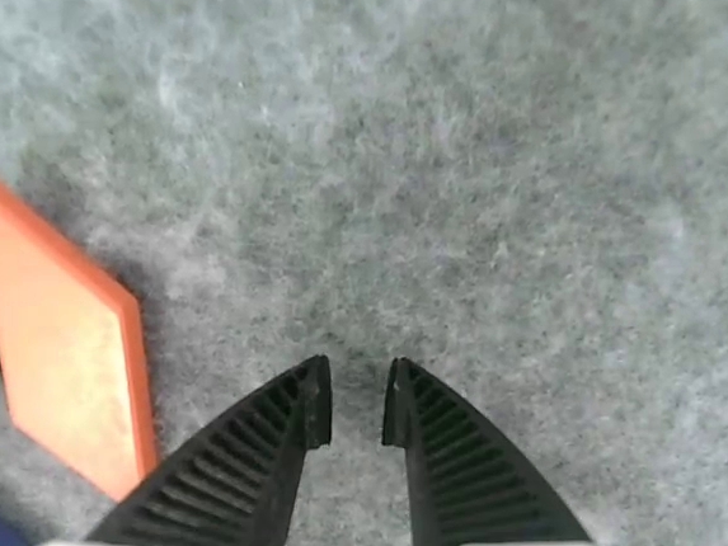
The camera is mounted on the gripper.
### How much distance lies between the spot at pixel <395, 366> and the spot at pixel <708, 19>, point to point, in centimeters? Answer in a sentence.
The Euclidean distance from the spot at pixel <395, 366> to the spot at pixel <708, 19> measures 9.0 cm.

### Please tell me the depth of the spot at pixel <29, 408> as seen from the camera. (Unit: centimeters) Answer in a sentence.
The distance from the camera to the spot at pixel <29, 408> comes out to 11.4 cm.

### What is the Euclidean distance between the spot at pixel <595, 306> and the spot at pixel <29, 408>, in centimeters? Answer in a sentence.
The straight-line distance between the spot at pixel <595, 306> and the spot at pixel <29, 408> is 11.7 cm.

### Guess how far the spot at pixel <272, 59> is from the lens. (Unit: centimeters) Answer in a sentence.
From the viewpoint of this photo, the spot at pixel <272, 59> is 11.0 cm away.

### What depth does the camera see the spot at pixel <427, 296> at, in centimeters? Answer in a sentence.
The camera depth at the spot at pixel <427, 296> is 12.0 cm.

